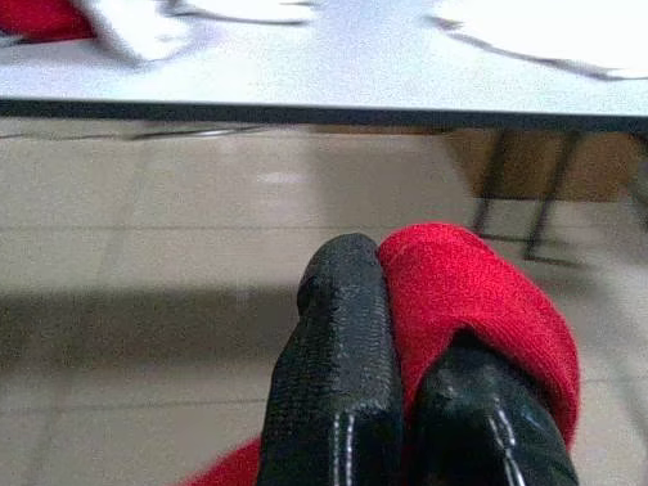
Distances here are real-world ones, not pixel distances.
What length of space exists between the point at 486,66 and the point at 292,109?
9.87 inches

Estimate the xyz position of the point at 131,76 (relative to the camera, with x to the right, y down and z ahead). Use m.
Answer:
(-0.171, -0.148, 0.468)

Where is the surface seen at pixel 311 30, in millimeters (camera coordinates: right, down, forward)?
(-15, -254, 619)

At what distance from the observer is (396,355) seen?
6.3 cm

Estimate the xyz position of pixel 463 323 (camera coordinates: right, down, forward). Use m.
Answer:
(0.017, 0.010, 0.062)

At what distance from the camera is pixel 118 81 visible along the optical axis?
1.505 feet

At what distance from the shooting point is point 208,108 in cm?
44.9

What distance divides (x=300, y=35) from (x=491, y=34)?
23.1cm

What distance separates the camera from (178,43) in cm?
51.5

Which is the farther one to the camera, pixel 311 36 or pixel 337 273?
pixel 311 36

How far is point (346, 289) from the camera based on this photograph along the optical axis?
0.07m

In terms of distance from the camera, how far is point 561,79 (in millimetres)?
550

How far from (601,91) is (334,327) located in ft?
1.87

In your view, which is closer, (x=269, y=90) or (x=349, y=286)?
(x=349, y=286)

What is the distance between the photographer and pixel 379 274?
0.252 feet

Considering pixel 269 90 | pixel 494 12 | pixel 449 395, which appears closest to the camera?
pixel 449 395

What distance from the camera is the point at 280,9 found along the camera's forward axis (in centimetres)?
64.9

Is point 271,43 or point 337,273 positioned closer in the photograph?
point 337,273

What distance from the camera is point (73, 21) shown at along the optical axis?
50.2 cm

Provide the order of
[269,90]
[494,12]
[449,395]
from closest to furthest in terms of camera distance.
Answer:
[449,395] → [269,90] → [494,12]

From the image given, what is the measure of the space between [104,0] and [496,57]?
41.5 cm

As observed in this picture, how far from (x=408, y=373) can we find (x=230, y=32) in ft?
1.96

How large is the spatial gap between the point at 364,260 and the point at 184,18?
0.61m
